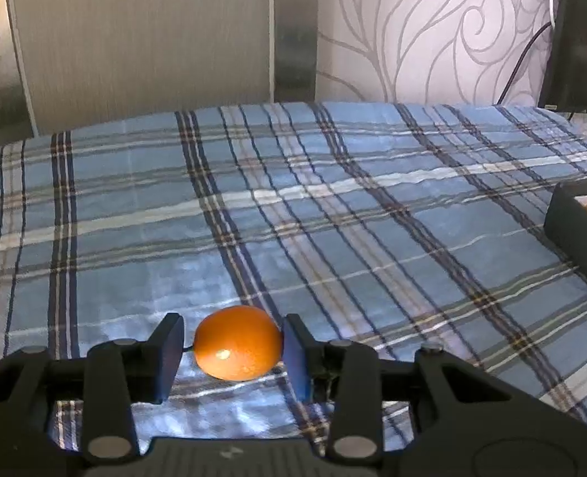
Out of the surface at <147, 364> and the surface at <307, 186>, which is closer in?
The surface at <147, 364>.
If I drew a straight line from the surface at <256, 167> to the surface at <301, 423>, how long would it be? In cm, please.
21.1 centimeters.
Less than 40 centimeters from the camera: is that where the surface at <301, 423> is?
Yes.
